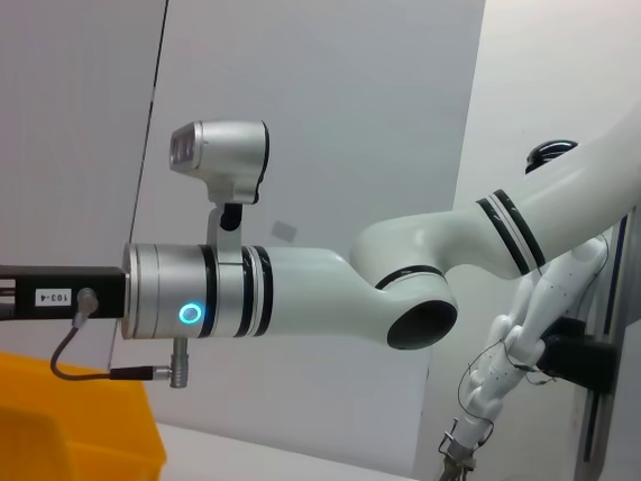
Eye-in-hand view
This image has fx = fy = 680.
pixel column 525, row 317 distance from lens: 2.06m.
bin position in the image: column 54, row 439
